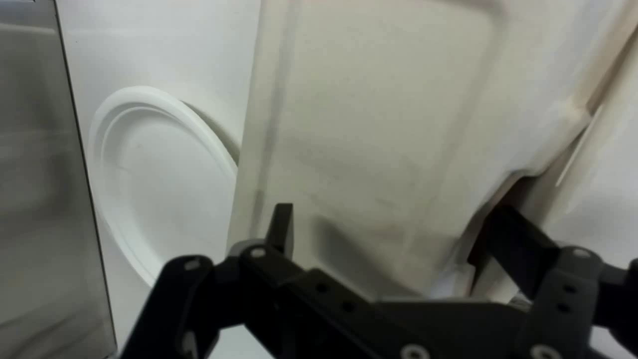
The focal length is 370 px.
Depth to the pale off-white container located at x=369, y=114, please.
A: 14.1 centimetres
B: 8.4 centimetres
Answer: A
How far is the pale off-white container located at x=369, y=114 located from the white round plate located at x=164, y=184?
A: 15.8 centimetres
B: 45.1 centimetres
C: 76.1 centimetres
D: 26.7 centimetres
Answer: D
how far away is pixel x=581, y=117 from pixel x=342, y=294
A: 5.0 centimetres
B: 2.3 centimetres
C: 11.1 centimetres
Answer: C
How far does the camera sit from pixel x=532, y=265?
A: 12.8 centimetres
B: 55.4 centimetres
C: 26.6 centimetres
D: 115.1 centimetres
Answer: A
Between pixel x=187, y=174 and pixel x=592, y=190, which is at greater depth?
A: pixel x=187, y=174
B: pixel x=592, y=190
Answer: A
